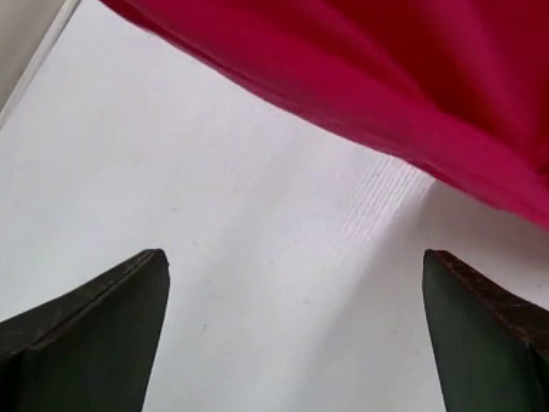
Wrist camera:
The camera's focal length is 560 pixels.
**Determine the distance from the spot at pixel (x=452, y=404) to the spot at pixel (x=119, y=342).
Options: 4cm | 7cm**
7cm

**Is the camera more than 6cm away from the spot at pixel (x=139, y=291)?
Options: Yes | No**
Yes

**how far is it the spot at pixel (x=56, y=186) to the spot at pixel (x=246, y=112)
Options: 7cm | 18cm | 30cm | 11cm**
18cm

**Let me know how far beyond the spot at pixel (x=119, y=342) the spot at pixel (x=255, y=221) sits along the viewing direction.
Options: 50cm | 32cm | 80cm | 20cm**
32cm

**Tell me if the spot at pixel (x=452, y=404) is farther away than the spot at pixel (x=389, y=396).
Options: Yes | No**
No

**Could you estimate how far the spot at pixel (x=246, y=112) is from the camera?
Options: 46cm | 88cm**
46cm

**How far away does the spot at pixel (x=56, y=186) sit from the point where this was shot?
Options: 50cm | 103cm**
50cm

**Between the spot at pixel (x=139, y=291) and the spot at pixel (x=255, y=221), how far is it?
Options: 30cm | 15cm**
30cm

